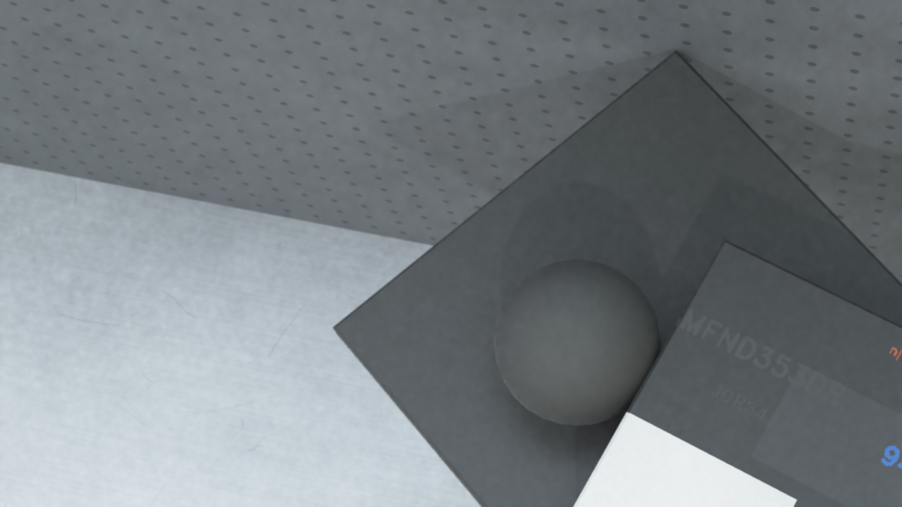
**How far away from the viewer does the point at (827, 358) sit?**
Roughly 51.2 centimetres.

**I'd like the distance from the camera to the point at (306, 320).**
Roughly 78.7 centimetres.

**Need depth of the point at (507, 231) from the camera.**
Roughly 56.2 centimetres.

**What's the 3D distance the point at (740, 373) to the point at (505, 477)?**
Roughly 6.6 centimetres.

